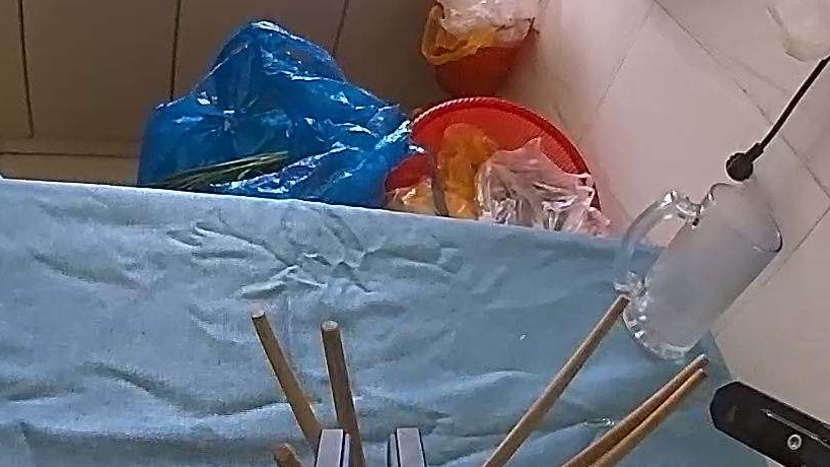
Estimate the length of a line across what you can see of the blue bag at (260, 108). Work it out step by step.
Real span ≈ 29.4 cm
Edge pixels: (173, 100), (408, 123)
Span in the image = √((408 - 173)² + (123 - 100)²) = 236 px
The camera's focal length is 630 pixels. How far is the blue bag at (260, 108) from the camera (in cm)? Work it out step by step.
Depth = focal length × real span / span in the image = 630 × 29.4 / 236 = 78.5 cm
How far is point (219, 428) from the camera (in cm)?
37.8
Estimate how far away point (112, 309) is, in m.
0.411
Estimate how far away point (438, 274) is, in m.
0.520
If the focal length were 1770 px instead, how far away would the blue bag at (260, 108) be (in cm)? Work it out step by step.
Depth = focal length × real span / span in the image = 1770 × 29.4 / 236 = 220.5 cm
